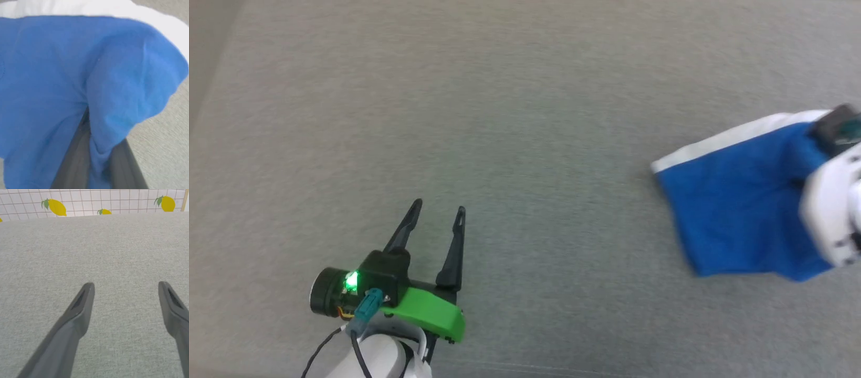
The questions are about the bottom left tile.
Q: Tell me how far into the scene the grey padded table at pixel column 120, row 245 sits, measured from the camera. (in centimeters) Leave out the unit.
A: 26.6
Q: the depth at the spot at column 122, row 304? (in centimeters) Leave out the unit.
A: 18.6
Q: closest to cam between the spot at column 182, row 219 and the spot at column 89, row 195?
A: spot at column 182, row 219
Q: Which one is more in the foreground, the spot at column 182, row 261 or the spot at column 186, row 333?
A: spot at column 186, row 333
